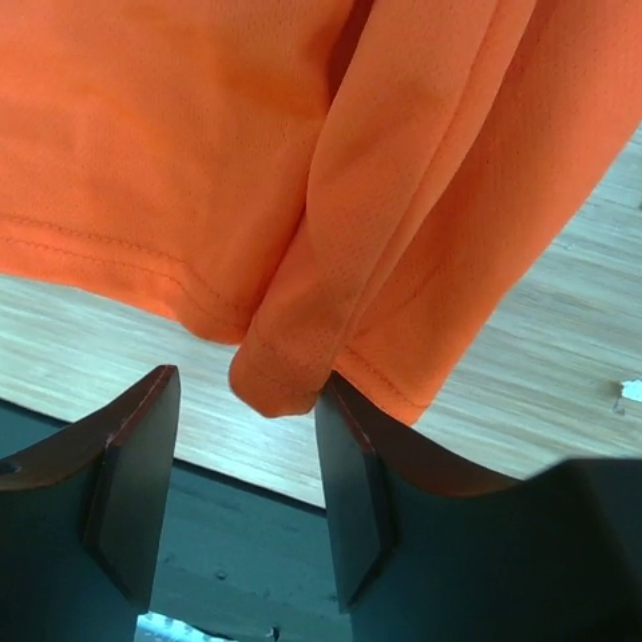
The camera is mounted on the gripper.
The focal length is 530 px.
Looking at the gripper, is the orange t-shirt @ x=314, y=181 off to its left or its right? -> right
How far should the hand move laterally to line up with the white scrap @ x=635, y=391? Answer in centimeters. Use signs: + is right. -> 12.2
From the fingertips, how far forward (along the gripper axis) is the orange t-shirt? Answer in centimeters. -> 2.6
